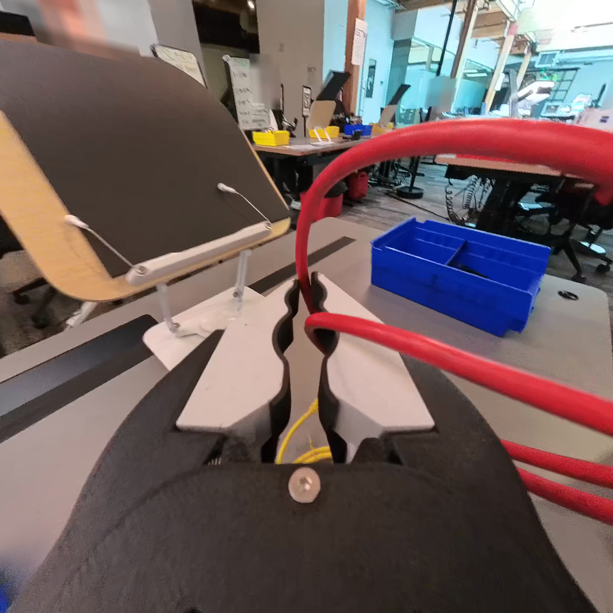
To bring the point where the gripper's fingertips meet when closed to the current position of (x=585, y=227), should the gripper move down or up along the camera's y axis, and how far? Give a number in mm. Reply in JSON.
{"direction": "up", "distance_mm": 782}

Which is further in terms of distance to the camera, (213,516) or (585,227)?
(585,227)

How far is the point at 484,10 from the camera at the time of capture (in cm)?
493.5

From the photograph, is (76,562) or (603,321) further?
(603,321)

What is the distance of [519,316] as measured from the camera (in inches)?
16.19

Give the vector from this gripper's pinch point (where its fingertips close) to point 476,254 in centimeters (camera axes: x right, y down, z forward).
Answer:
(38.9, -10.3, 43.7)

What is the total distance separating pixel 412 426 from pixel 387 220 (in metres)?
3.137

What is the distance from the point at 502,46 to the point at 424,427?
791.4 centimetres

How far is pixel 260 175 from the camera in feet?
1.461

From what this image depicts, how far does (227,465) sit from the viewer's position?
0.052 meters

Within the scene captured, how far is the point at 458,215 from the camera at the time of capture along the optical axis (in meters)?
2.843

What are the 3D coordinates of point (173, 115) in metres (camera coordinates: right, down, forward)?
(-0.203, -0.294, 0.394)

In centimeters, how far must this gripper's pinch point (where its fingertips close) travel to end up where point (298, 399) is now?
25.5

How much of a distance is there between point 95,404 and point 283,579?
441mm

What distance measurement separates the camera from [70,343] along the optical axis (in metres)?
0.450

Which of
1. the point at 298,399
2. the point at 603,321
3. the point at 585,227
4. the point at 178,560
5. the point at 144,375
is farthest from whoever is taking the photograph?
the point at 585,227

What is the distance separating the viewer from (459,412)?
67 mm

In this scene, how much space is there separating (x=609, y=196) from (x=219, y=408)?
8.288ft

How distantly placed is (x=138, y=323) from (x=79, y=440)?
22.1 centimetres

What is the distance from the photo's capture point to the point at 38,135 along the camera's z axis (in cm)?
29.2

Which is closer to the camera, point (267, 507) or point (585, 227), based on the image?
point (267, 507)

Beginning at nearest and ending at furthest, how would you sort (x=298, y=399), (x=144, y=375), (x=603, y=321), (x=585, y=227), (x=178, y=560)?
(x=178, y=560), (x=298, y=399), (x=144, y=375), (x=603, y=321), (x=585, y=227)

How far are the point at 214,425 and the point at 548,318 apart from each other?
2.142 feet

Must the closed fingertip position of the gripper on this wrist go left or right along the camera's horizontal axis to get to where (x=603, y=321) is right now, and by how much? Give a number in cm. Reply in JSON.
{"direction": "right", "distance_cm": 56.2}

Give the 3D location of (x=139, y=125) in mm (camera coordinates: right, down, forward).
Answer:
(-234, -254, 361)

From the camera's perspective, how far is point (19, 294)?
1.615 m

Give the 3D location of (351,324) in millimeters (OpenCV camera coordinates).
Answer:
(14, 6, 82)
